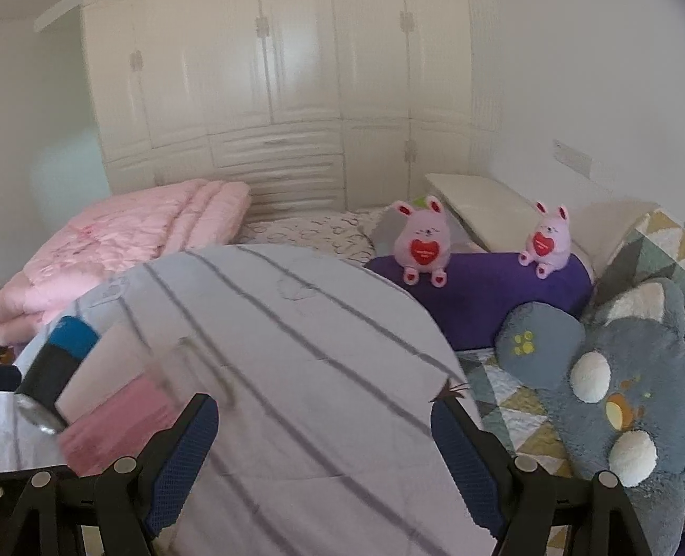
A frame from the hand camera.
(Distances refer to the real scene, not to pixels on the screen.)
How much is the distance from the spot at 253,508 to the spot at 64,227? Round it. 67 inches.
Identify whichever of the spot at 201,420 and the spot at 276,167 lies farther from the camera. The spot at 276,167.
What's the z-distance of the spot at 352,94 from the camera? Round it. 65 inches.
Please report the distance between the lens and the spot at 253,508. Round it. 6 inches.
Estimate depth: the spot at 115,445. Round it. 6 inches.
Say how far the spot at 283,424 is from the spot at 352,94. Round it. 73 inches.
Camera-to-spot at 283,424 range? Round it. 9 inches.
